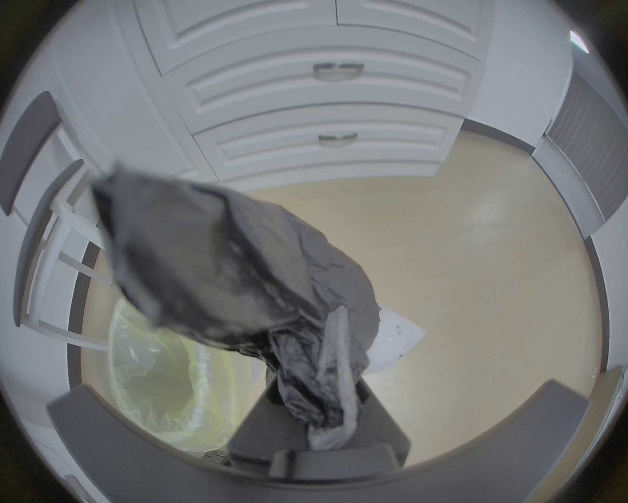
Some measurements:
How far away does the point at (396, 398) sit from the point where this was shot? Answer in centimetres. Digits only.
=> 27.8
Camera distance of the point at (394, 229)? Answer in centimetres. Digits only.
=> 46.6
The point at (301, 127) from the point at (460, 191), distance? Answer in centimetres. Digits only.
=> 63.4
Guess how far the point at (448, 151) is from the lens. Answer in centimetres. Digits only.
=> 43.6
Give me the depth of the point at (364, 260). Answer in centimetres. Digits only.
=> 43.1
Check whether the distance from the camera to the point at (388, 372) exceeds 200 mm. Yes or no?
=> yes
